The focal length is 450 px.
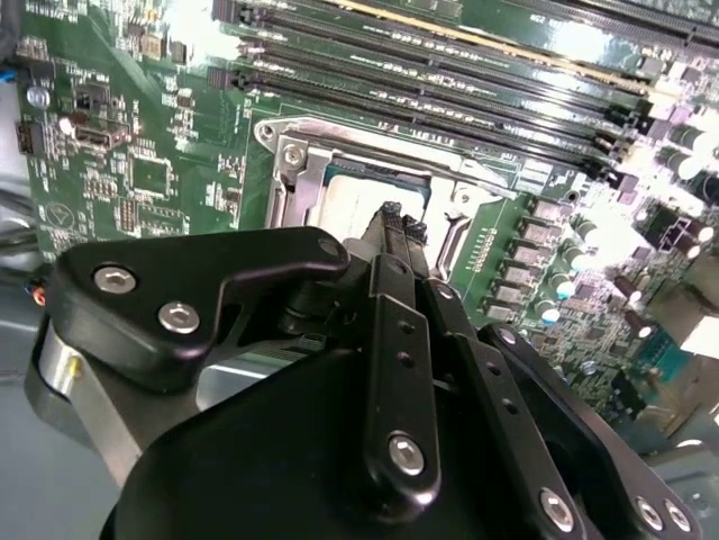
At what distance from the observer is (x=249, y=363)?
0.747ft

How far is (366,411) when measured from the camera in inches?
2.65

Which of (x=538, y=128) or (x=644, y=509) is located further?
(x=538, y=128)

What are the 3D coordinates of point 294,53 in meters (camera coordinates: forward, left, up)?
(0.155, 0.022, 0.075)

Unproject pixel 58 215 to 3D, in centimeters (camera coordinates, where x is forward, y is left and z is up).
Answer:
(19.4, 13.2, 2.3)

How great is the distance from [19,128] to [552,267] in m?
0.23

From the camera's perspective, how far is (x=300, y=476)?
6.1 centimetres

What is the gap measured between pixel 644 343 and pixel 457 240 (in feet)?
0.37

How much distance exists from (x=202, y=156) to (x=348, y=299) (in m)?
0.10

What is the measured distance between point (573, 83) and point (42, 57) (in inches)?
7.62

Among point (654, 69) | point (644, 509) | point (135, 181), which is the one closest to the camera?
point (644, 509)

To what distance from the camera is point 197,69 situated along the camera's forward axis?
0.16 meters

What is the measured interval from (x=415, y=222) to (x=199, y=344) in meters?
0.10

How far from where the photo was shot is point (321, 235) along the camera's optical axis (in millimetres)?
115

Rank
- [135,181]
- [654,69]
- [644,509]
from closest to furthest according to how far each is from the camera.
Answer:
[644,509] → [654,69] → [135,181]

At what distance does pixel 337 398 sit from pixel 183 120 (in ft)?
0.46

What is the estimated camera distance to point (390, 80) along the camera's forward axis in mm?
159

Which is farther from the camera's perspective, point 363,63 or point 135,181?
point 135,181

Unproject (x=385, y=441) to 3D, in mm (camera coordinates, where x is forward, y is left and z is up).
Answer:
(62, -4, -24)

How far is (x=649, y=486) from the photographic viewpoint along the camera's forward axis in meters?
0.08

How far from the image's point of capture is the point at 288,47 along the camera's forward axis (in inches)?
6.08

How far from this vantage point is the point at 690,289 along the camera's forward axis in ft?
0.62

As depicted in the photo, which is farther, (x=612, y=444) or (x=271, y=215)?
(x=271, y=215)
